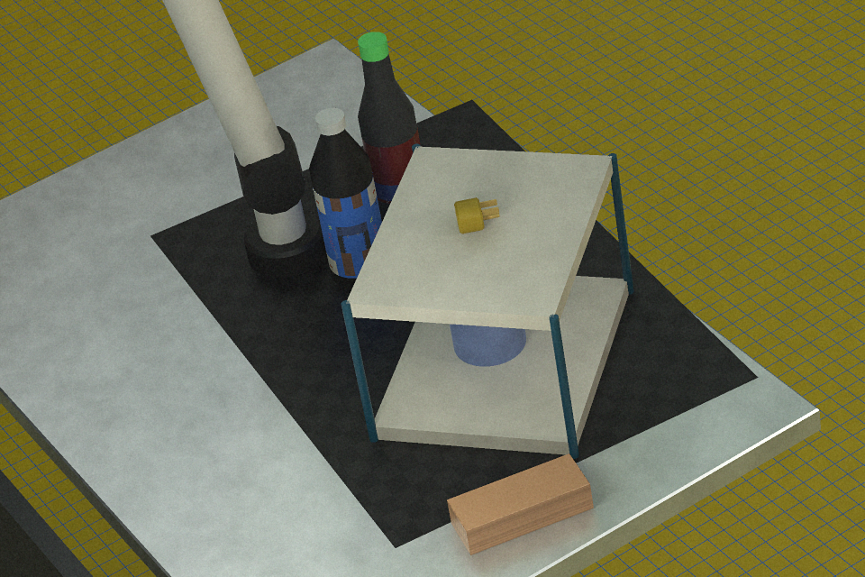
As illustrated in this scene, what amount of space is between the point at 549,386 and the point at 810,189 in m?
1.427

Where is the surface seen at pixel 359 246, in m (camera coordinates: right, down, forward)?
(-0.075, -0.044, 2.926)

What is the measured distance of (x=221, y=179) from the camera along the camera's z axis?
315.0cm

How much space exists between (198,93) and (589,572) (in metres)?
1.314

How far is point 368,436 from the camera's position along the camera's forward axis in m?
2.776

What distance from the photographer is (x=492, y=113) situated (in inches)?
172.12

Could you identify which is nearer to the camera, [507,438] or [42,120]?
[507,438]

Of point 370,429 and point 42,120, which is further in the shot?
point 42,120

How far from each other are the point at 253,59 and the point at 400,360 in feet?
5.984

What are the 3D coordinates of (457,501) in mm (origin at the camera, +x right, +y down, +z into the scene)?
(23, 200, 2639)

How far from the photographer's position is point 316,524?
269.0 centimetres

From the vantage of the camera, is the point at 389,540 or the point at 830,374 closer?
the point at 389,540

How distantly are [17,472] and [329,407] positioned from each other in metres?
1.158

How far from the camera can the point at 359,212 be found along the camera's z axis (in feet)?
9.519

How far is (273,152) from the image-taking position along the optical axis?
2.913 meters

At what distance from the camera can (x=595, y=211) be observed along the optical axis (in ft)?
8.961

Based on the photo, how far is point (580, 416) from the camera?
107.46 inches
